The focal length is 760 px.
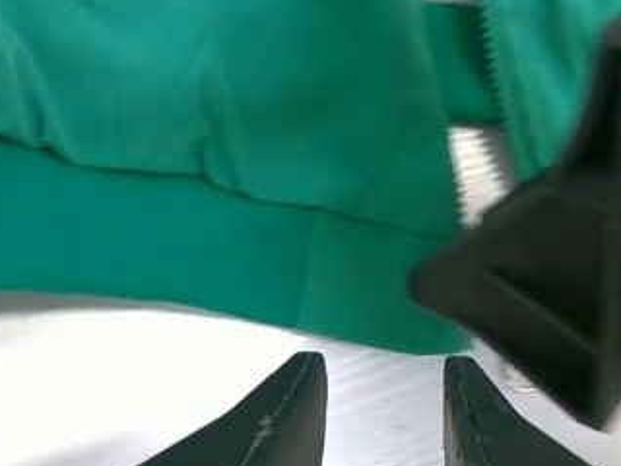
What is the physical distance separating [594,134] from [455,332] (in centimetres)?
11.3

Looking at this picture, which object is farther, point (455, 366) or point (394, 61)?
point (394, 61)

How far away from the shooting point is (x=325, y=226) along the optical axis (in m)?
0.25

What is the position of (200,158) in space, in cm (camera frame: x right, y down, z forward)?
(-3.1, -2.1, 22.9)

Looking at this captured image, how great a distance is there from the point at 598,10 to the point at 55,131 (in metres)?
0.19

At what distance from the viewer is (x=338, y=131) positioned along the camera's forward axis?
0.25 metres

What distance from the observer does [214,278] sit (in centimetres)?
23.1

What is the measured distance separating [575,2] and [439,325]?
127 millimetres

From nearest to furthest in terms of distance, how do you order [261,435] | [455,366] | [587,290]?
[261,435] → [455,366] → [587,290]

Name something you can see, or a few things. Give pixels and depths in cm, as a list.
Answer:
- hem (74, 210): 20.9 cm

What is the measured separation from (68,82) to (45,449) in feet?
0.33

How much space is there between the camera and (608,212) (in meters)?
0.17

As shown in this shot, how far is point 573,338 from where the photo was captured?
19.4 cm

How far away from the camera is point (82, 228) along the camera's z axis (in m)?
0.21

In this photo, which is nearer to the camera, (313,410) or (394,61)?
(313,410)

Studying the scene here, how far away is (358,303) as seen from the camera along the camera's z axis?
24.6 centimetres

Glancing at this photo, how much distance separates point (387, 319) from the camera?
249 mm

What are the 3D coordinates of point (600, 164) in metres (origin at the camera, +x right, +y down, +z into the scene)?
(0.064, -0.015, 0.163)
